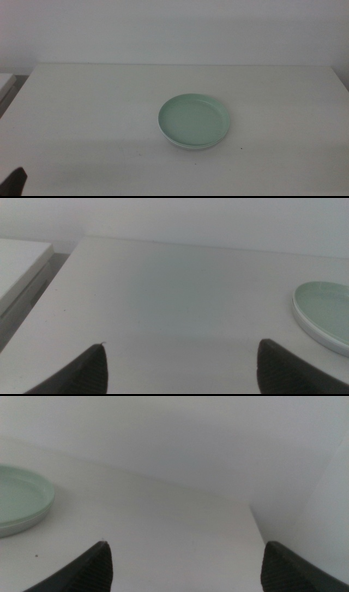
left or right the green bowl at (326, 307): Right
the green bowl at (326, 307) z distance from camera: 45 centimetres
